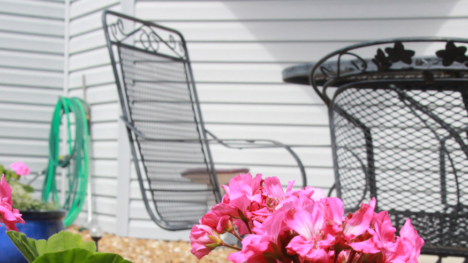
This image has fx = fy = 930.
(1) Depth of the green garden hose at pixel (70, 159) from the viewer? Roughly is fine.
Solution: Approximately 4.1 m.
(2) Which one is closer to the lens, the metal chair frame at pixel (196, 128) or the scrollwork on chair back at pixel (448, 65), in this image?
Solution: The scrollwork on chair back is closest.
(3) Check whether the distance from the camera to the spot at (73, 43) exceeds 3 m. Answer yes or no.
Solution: yes
